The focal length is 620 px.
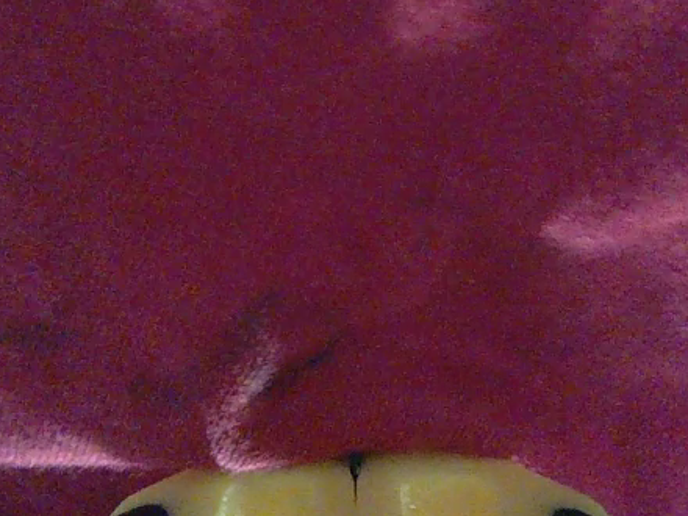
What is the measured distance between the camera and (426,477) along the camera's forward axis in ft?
0.237

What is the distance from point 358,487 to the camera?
0.228 ft

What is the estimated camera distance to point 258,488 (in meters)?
0.071

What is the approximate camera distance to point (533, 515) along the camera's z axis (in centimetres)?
6.3

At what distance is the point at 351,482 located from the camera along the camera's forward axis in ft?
0.231
